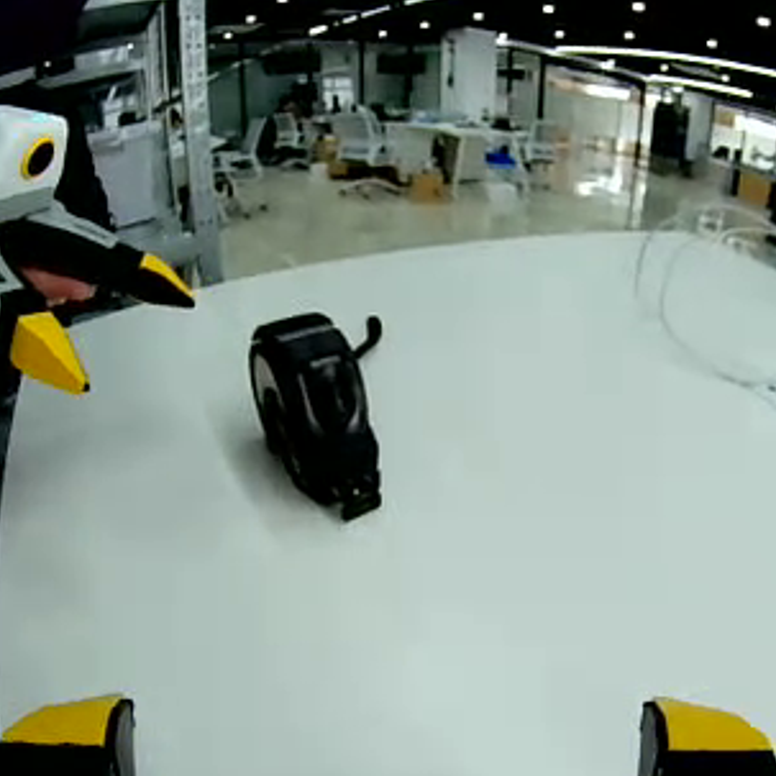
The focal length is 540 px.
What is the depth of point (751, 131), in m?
4.069
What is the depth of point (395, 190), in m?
4.146
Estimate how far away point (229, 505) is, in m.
0.288
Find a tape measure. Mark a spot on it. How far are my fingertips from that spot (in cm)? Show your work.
Where the fingertips would meet: at (404, 685), depth ~ 12.5 cm
Tape measure: at (316, 408), depth ~ 26.7 cm
Ahead = object depth - fingertip depth = 26.7 - 12.5 = 14.2 cm
Right of the fingertips ~ -4.0 cm
Down from the fingertips ~ -7.6 cm
Distance = sqrt(ahead**2 + right**2 + down**2) = sqrt(14.2**2 + (-4.0)**2 + (-7.6)**2) = 16.6 cm
